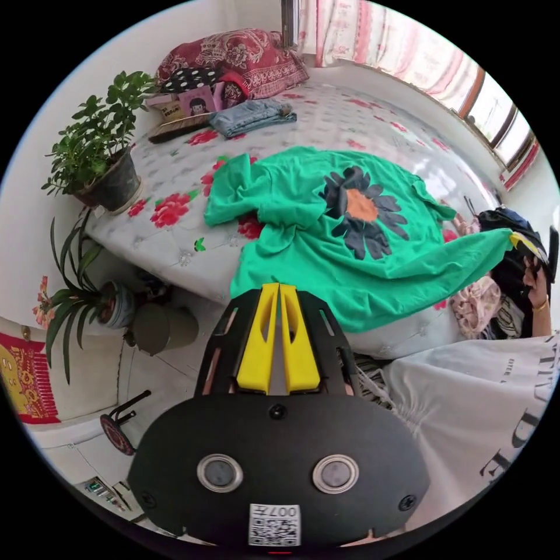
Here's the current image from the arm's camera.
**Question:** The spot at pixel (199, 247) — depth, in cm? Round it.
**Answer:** 37 cm

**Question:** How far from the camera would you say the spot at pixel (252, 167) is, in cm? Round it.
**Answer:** 42 cm

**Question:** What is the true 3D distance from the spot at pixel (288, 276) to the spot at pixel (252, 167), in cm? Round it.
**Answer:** 36 cm

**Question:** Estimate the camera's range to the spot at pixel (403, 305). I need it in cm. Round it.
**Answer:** 33 cm

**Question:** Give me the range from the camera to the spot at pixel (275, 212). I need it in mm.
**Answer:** 342 mm

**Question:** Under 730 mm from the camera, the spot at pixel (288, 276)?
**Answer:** Yes

